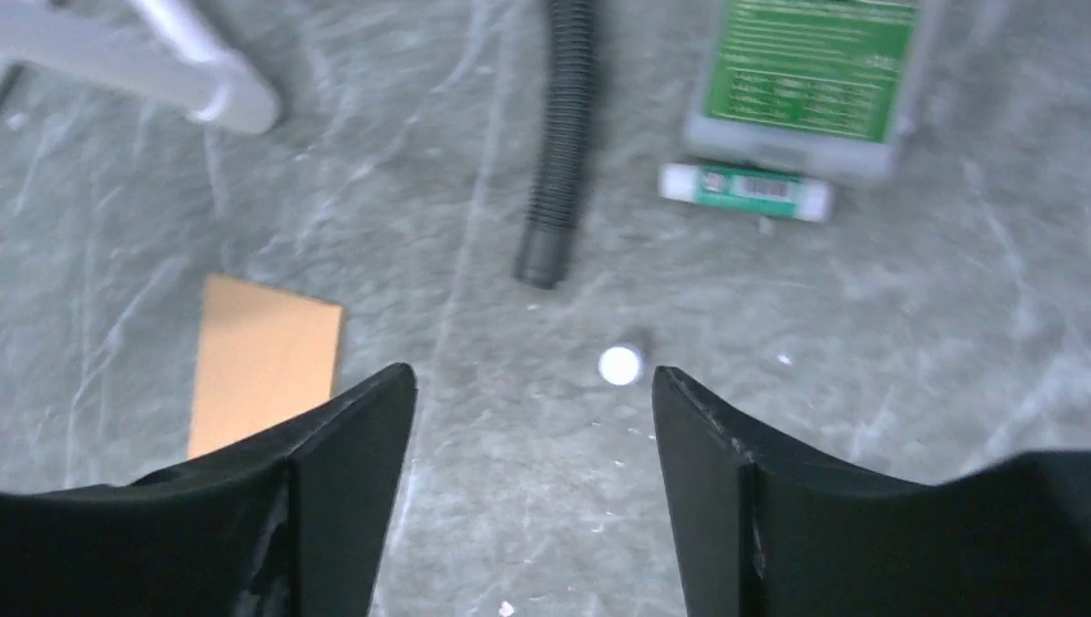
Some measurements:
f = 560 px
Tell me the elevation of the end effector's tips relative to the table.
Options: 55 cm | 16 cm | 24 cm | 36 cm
16 cm
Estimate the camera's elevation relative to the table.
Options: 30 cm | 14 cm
30 cm
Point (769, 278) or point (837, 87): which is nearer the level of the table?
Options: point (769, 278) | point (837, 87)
point (769, 278)
